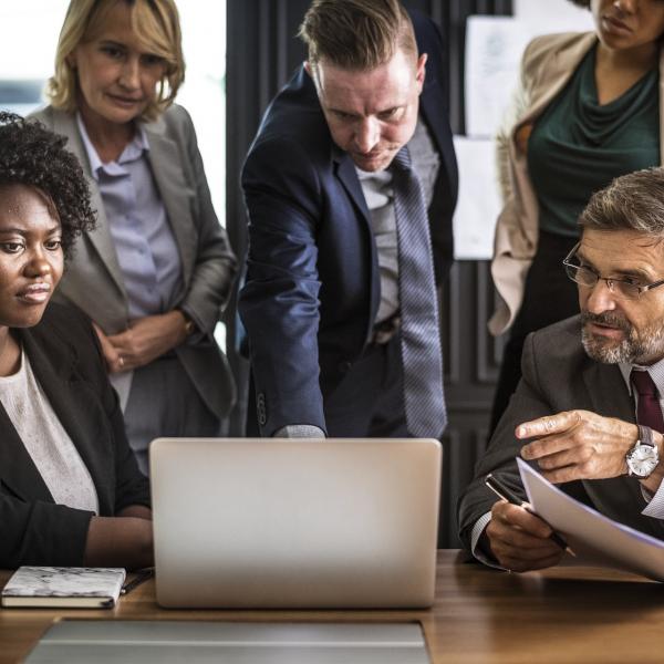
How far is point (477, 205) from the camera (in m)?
3.96
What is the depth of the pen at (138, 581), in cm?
220.0
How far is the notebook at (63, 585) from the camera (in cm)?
209.2
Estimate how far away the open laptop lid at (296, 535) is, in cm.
200.0
